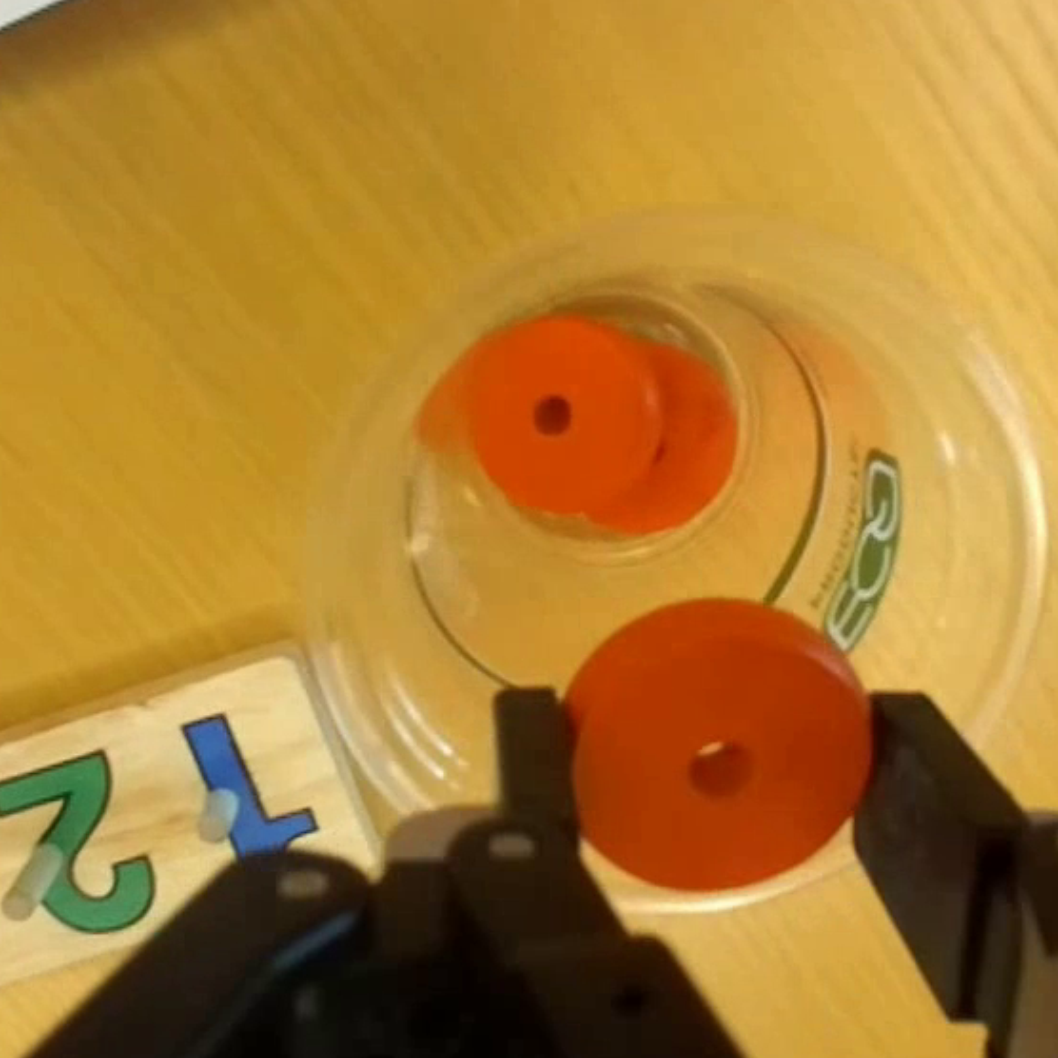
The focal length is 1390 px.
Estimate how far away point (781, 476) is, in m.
0.285
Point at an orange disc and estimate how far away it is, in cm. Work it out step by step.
Pixel: (716, 693)
Edge pixels: (707, 601), (735, 887)
Span in the image = √((735 − 707)² + (887 − 601)²) = 287 px
Real span ≈ 3.5 cm
Depth = focal length × real span ÷ span in the image = 1390 × 3.5 ÷ 287 = 17.0 cm
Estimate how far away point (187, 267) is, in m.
0.276
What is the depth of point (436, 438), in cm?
28.5
